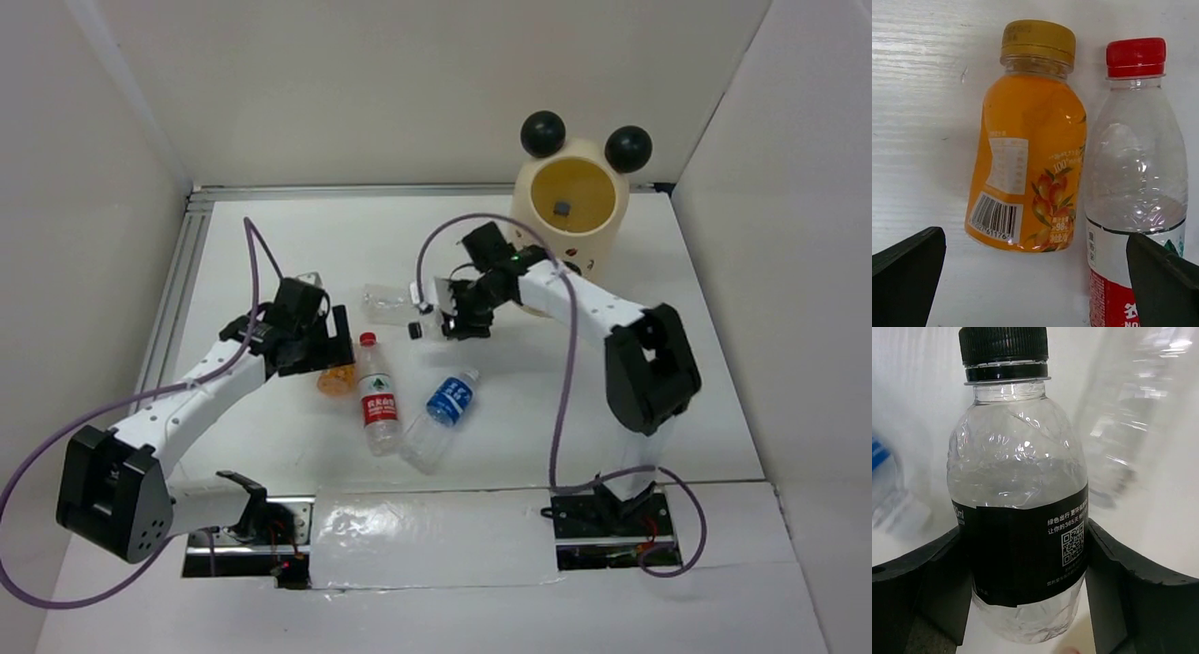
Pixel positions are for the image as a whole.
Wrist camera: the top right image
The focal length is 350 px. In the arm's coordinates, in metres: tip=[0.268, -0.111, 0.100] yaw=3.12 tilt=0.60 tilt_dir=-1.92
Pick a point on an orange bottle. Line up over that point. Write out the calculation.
Orange bottle: pixel (1026, 151)
Where the gripper would land: (1026, 220)
Gap right in the picture ≈ 0.001 m
Gap up in the picture ≈ 0.032 m
Picture right, in the arm's axes = (cos(yaw), sin(yaw)) = (cos(3.12), sin(3.12)) = (-1.000, 0.022)
Picture up, in the arm's axes = (-sin(yaw), cos(yaw)) = (-0.022, -1.000)
Move = gap right × picture right + gap up × picture up = 0.001 × (-1.000, 0.022) + 0.032 × (-0.022, -1.000) = (-0.002, -0.032) m
Goal = tip + move = (0.268, -0.111) + (-0.002, -0.032) = (0.266, -0.143) m
Distance to move = √((-0.002)² + (-0.032)²) = 0.032 m
Lined up before the move (within 0.02 m)? 0.032 ≥ 0.02, so no
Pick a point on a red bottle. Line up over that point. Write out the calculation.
Red bottle: pixel (1131, 204)
Where the gripper would land: (1026, 220)
Gap right in the picture ≈ 0.062 m
Gap up in the picture ≈ -0.002 m
Picture right, in the arm's axes = (cos(yaw), sin(yaw)) = (cos(3.12), sin(3.12)) = (-1.000, 0.022)
Picture up, in the arm's axes = (-sin(yaw), cos(yaw)) = (-0.022, -1.000)
Move = gap right × picture right + gap up × picture up = 0.062 × (-1.000, 0.022) + (-0.002) × (-0.022, -1.000) = (-0.062, 0.003) m
Goal = tip + move = (0.268, -0.111) + (-0.062, 0.003) = (0.206, -0.108) m
Distance to move = √((-0.062)² + 0.003²) = 0.062 m
Lined up before the move (within 0.02 m)? 0.062 ≥ 0.02, so no
